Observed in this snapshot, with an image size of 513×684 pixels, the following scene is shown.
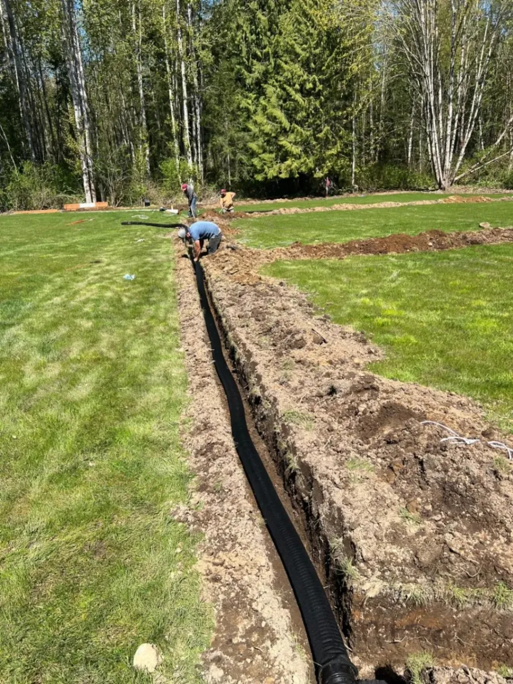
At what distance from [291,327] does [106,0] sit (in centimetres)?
3363

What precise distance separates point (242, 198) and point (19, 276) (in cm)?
2591

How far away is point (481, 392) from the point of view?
396cm

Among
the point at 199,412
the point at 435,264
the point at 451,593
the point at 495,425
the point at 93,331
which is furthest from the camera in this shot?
the point at 435,264

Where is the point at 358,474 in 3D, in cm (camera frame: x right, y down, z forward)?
(74, 96, 308)

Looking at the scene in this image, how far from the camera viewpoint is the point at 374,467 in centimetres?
314

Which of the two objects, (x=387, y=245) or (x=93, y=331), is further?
(x=387, y=245)

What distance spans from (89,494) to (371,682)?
7.30ft

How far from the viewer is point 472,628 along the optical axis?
7.48ft

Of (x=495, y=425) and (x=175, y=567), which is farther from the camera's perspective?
(x=495, y=425)

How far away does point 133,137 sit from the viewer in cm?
3491

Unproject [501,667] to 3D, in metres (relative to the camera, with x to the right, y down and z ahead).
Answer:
(1.26, 1.68, 2.19)

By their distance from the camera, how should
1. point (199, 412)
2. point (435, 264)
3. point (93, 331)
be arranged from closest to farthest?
point (199, 412)
point (93, 331)
point (435, 264)

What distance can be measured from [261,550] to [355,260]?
7.71 meters

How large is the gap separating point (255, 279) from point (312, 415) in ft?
16.2

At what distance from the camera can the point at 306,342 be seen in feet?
17.1

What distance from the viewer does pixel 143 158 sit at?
26.9 meters

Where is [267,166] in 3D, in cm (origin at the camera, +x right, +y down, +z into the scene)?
(76, -1239, 3003)

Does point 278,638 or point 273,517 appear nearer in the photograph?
point 278,638

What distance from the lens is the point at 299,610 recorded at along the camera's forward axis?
100 inches

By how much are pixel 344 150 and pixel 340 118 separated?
94.1 inches

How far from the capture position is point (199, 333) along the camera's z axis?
6422 millimetres

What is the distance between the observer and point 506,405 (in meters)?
3.75
